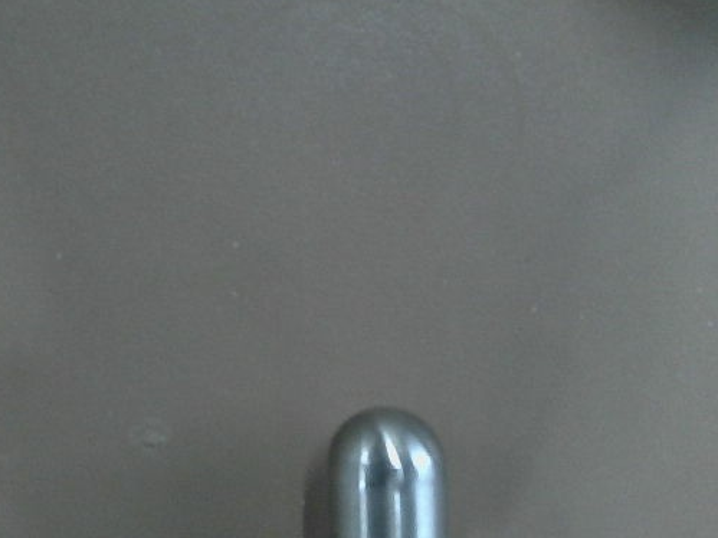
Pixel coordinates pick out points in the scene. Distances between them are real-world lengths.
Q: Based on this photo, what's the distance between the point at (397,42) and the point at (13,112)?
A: 8.9 cm
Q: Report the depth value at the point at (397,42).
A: 15.7 cm
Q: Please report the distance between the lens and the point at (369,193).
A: 15.7 cm
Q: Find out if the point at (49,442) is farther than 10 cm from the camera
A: yes
